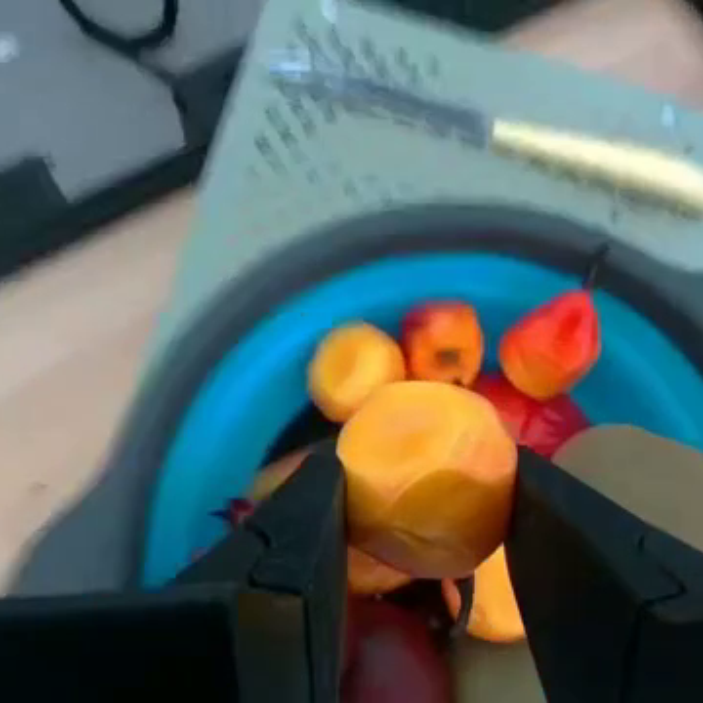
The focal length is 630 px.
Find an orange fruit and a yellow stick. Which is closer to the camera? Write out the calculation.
Orange fruit: at (426, 475), depth ≈ 9.0 cm
Yellow stick: at (598, 165), depth ≈ 28.8 cm
Depths: 9.0 < 28.8
Closer to the camera: orange fruit
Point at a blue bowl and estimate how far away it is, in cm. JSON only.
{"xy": [209, 418], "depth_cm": 17.7}
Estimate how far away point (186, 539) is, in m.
0.169
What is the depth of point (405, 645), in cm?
17.9
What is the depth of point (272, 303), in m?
0.179
